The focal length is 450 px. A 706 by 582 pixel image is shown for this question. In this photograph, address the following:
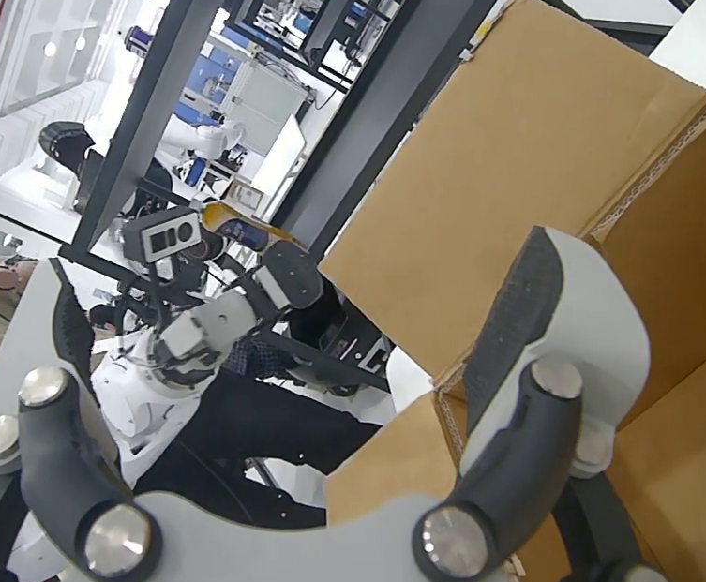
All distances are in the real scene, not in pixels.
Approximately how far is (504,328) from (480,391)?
1.3cm

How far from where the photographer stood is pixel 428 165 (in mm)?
271

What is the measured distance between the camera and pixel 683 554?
31.4 centimetres

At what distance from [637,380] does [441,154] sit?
0.206 m

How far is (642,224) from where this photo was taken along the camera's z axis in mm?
260

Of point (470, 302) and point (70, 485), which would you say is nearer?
point (70, 485)

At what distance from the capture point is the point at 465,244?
28.5cm

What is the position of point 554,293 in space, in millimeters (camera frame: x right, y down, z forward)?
(36, 1, 86)

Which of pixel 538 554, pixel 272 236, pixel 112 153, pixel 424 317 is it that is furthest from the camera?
pixel 272 236

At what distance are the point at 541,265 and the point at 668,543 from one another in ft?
1.074

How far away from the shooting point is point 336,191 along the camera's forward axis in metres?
0.709

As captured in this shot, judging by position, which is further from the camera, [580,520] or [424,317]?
[424,317]

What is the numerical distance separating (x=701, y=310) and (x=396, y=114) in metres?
0.417

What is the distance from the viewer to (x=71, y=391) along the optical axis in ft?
0.255

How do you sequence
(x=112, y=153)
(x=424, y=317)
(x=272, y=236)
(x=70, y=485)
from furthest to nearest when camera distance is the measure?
(x=272, y=236) → (x=112, y=153) → (x=424, y=317) → (x=70, y=485)

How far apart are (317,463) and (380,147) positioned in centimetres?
70.9

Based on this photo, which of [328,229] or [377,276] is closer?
[377,276]

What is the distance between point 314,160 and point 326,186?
0.139 metres

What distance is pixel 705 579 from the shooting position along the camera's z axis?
299 mm

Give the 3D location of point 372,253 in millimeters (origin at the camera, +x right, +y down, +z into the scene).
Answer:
(12, -22, 303)

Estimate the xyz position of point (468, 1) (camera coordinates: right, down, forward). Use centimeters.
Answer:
(15.3, -36.9, 54.1)

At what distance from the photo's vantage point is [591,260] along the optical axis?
0.091 meters

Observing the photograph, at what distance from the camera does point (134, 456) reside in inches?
18.40
